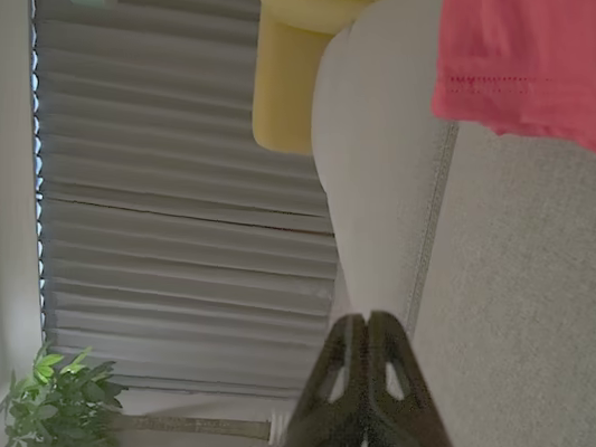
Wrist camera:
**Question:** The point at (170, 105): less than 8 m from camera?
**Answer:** Yes

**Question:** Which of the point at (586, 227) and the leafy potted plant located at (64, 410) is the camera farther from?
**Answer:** I think the leafy potted plant located at (64, 410).

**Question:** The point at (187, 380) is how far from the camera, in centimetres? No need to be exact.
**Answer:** The camera is 417 cm from the point at (187, 380).

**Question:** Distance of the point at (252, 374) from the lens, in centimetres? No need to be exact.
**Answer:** Somewhere near 416 cm.

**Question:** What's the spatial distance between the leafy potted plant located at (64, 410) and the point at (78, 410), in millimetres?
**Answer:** That's roughly 78 mm.

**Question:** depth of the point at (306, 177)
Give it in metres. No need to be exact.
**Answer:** The camera is 3.75 m from the point at (306, 177).

